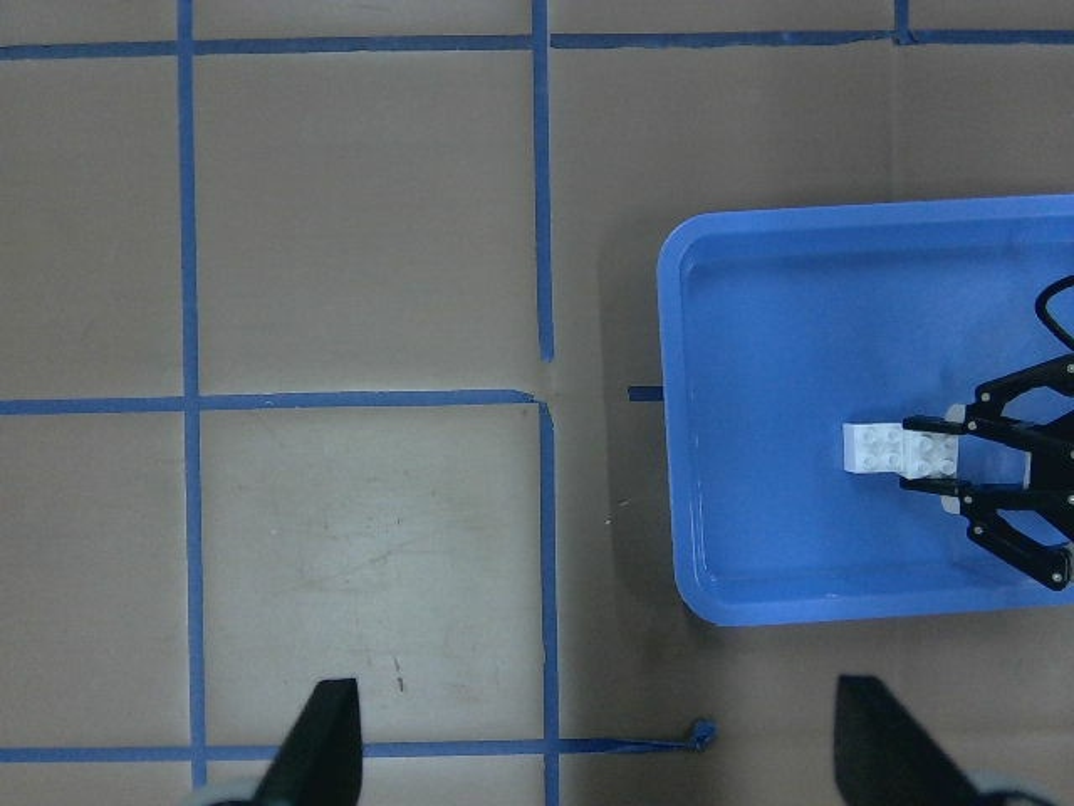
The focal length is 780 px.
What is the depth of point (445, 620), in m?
0.53
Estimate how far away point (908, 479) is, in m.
0.51
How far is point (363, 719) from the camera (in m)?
0.53
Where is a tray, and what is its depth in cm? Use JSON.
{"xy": [811, 319], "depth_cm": 53.0}
